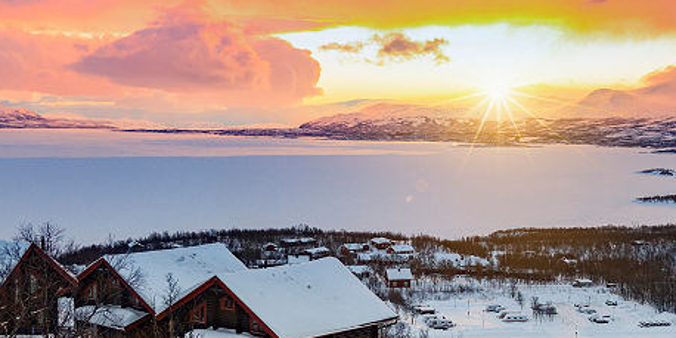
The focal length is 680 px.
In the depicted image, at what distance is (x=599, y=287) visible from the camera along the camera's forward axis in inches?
2425

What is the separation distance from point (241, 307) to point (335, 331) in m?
3.27

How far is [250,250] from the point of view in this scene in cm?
7487

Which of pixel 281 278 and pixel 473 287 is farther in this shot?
pixel 473 287

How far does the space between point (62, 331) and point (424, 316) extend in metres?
33.3

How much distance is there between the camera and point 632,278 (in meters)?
63.3

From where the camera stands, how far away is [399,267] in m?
65.0

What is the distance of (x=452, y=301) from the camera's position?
5809cm

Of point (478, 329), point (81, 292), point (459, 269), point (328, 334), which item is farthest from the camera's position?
point (459, 269)

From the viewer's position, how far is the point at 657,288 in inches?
2278

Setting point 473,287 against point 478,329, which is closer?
point 478,329

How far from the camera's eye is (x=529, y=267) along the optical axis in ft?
230

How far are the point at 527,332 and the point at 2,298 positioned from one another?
3561 cm

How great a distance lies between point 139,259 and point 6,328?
502 cm

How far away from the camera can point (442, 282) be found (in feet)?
208

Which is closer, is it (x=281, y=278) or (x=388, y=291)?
(x=281, y=278)

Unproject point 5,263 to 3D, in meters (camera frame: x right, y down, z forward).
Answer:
(-13.12, 3.77, 28.23)

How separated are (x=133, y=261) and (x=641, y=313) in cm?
4296

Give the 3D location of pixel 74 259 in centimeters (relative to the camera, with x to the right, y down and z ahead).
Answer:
(-2427, 841, 6543)

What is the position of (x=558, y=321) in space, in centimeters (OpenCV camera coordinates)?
(1745, 1205, 5201)

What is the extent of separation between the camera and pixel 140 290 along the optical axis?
25.4 meters

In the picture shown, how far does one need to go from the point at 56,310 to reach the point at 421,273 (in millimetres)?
45982

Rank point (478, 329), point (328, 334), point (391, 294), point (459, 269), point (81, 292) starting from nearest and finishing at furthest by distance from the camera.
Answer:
point (328, 334) → point (81, 292) → point (478, 329) → point (391, 294) → point (459, 269)
